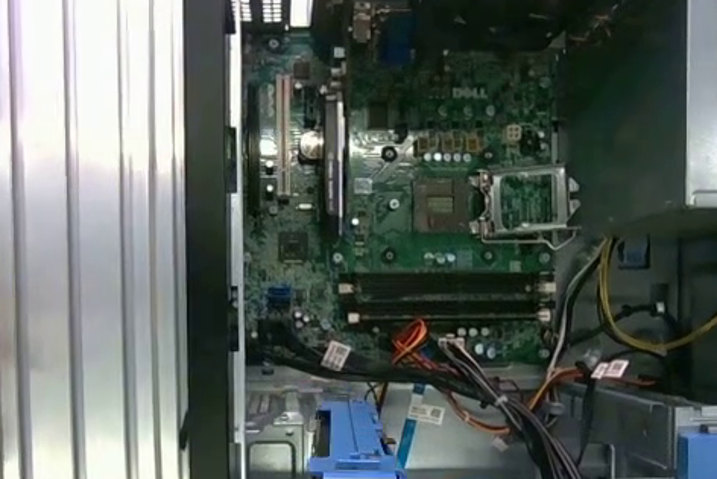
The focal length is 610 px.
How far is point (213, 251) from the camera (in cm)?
28.4
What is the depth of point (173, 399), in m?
0.455
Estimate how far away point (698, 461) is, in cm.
30.6
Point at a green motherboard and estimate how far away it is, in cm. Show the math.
Position in the image: (448, 125)
Endpoints: (384, 348), (408, 65)
Apparent size = √((408 - 384)² + (348 - 65)²) = 284 px
Actual size ≈ 20.9 cm
Distance from the camera = focal length × actual size / apparent size = 610 × 20.9 / 284 = 44.9 cm
